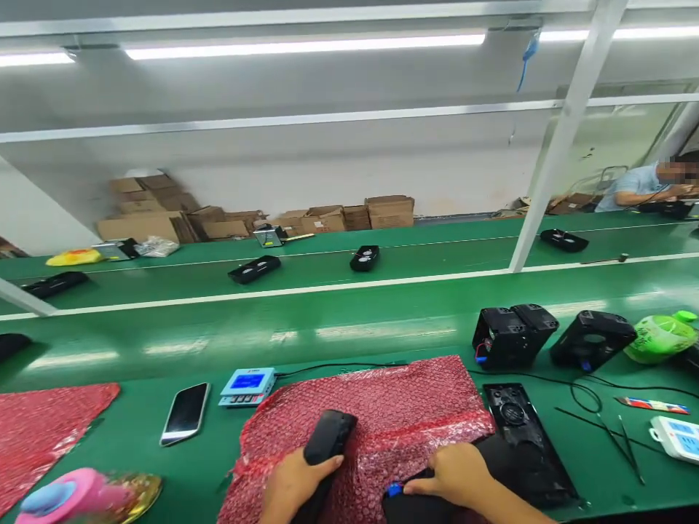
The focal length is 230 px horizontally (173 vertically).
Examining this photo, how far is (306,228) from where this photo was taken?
11.993ft

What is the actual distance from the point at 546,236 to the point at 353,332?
4.150 ft

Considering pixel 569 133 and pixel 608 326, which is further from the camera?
pixel 569 133

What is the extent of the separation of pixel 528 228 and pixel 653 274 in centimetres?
83.5

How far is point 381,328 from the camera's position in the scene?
80.3 centimetres

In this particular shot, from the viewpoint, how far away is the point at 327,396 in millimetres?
619

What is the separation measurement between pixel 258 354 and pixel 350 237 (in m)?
1.11

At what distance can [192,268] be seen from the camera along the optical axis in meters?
1.55

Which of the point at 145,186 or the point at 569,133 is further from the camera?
the point at 145,186

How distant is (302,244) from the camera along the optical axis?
1703 mm

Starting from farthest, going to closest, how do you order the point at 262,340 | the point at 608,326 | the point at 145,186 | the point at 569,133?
the point at 145,186
the point at 262,340
the point at 569,133
the point at 608,326

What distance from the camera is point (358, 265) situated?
3.764 ft

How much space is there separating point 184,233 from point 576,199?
6.36 meters

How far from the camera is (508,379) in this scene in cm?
53.6

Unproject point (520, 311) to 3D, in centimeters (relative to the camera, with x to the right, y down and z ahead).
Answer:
(40.9, 15.9, 48.0)

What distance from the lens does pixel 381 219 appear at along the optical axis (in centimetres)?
323.9

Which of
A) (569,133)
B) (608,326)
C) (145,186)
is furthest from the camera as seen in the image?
(145,186)

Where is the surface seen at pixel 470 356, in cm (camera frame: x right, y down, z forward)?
(34.5, 36.4, 60.7)

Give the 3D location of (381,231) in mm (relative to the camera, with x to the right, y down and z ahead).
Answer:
(259, -314, 1782)

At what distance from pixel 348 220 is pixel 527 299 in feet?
9.82

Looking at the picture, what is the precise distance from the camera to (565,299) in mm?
1016

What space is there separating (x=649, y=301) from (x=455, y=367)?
1.02m
